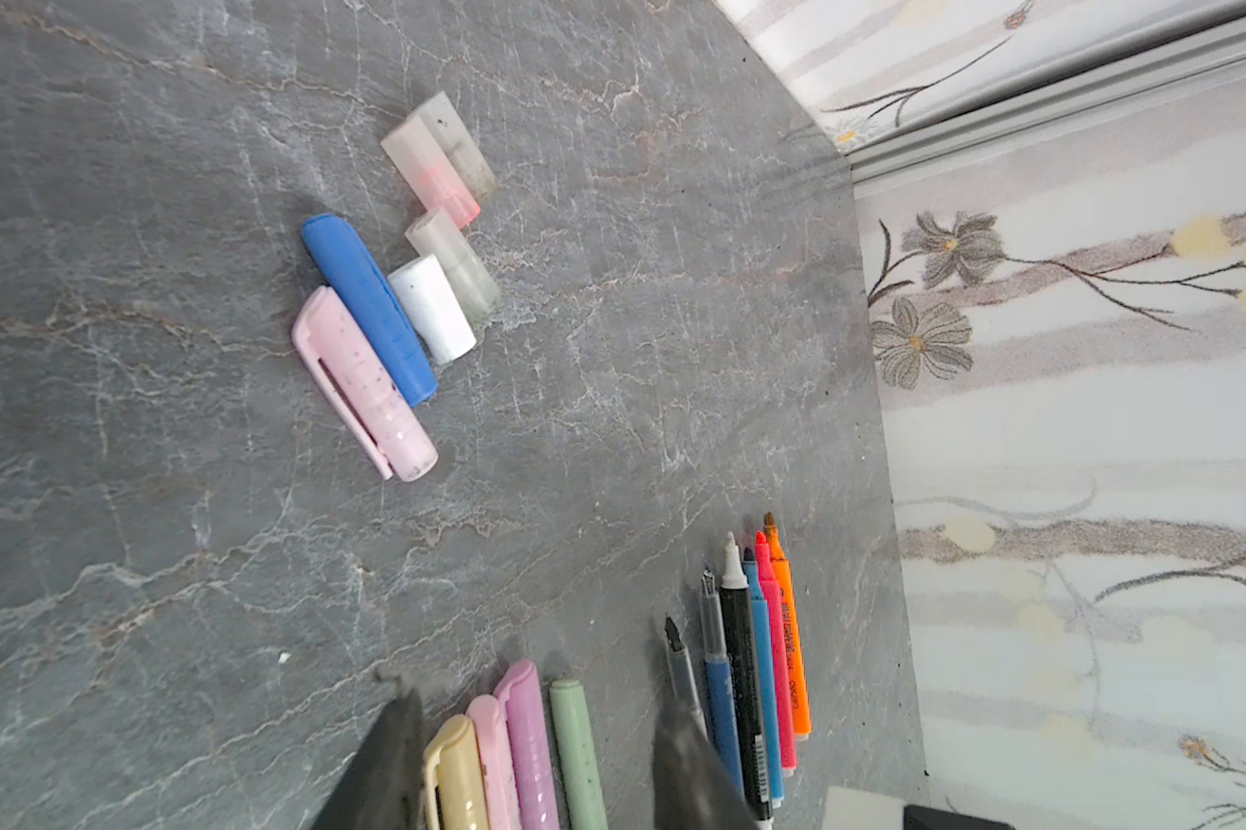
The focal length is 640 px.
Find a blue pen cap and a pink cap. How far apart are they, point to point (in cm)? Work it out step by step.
Blue pen cap: pixel (333, 239), depth ≈ 17.5 cm
Pink cap: pixel (339, 357), depth ≈ 17.2 cm
Gap across the image ≈ 3.1 cm
Depth gap = 17.5 − 17.2 = 0.3 cm
Total distance = √(gap across the image² + depth gap²) = √(3.1² + 0.3²) = 3.1 cm
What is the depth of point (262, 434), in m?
0.162
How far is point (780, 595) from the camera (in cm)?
37.0
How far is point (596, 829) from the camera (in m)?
0.221
